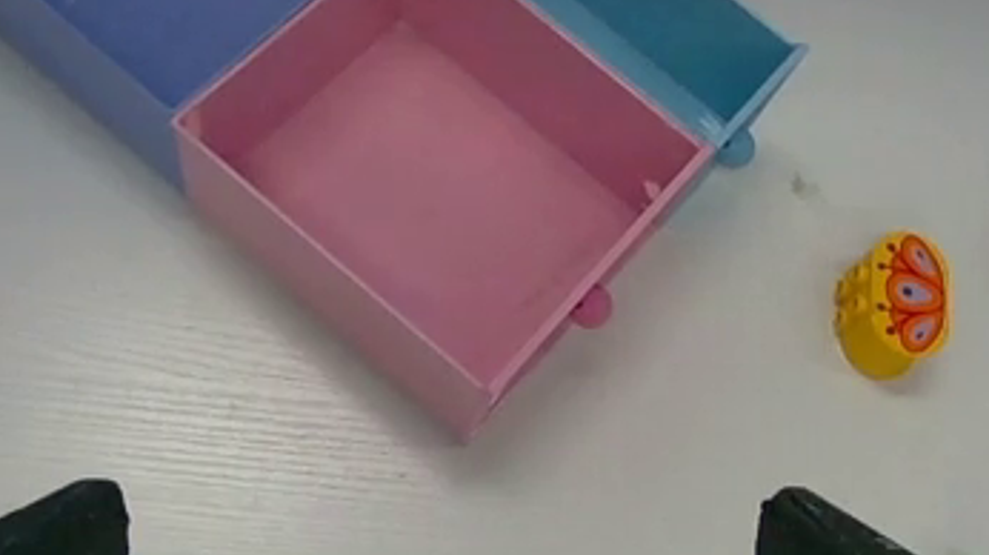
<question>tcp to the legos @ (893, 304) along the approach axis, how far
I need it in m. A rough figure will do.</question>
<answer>0.26 m</answer>
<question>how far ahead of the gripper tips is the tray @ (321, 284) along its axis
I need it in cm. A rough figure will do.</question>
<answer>24 cm</answer>
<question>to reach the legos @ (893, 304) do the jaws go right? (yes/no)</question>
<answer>yes</answer>
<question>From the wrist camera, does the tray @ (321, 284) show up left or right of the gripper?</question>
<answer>left</answer>
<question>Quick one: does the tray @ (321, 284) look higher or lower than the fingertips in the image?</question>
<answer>higher</answer>
